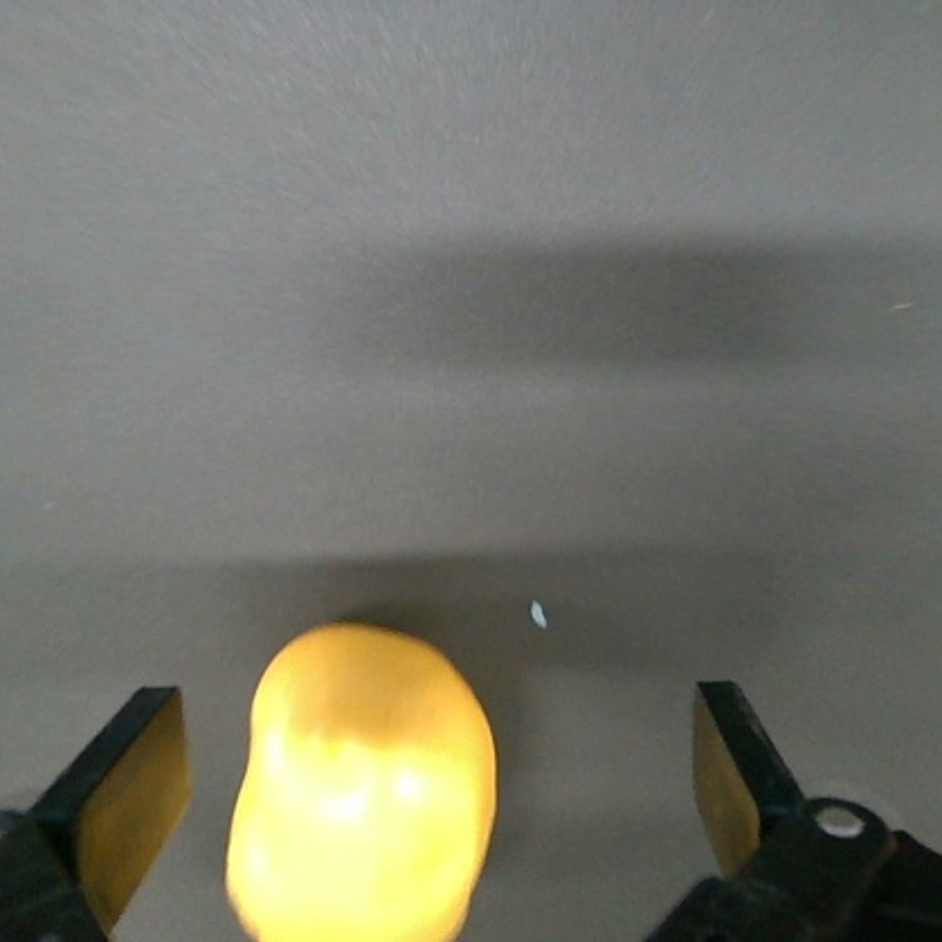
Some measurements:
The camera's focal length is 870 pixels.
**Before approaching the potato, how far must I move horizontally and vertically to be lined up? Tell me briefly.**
Just 1.8cm left and 2.0cm down.

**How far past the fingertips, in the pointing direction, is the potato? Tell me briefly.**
The potato is 1.8cm ahead.

